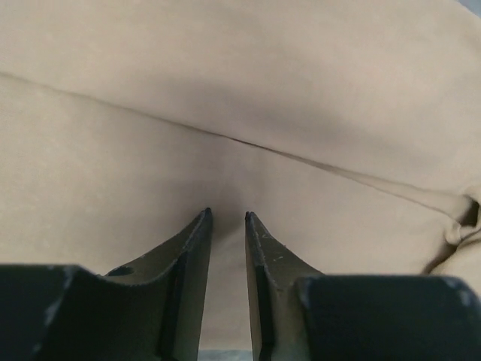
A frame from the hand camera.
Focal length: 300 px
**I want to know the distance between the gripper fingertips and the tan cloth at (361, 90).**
101 millimetres

